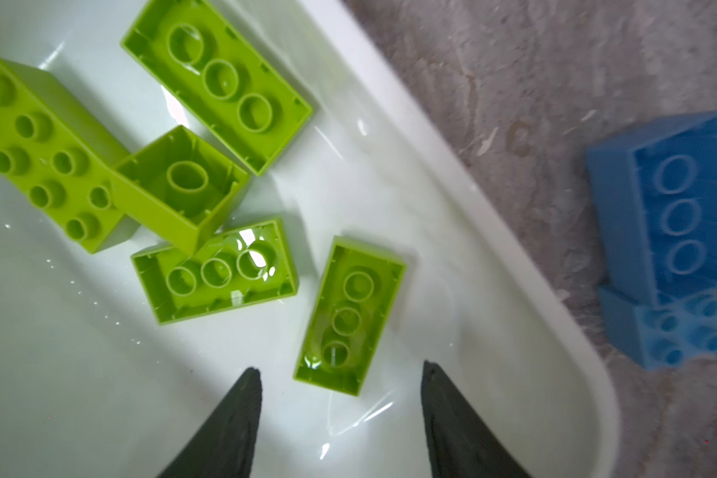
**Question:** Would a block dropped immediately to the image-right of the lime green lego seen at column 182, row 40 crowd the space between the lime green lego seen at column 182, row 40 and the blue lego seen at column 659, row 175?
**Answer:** yes

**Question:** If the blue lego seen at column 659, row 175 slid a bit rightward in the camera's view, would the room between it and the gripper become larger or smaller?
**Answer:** larger

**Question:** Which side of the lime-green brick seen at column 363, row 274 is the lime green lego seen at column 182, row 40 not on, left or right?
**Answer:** right

